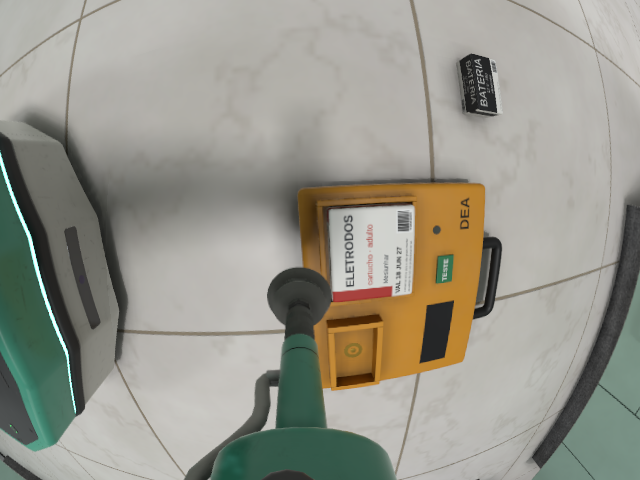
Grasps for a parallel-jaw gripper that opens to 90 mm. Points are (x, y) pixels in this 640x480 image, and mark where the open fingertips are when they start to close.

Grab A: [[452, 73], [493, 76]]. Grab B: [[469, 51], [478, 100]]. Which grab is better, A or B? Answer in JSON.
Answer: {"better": "A", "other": "finger_hits_object"}

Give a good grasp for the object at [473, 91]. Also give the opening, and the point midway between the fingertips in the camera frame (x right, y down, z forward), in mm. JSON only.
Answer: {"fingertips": [[458, 112], [498, 117]], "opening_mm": 81, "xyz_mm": [241, -190, 334]}

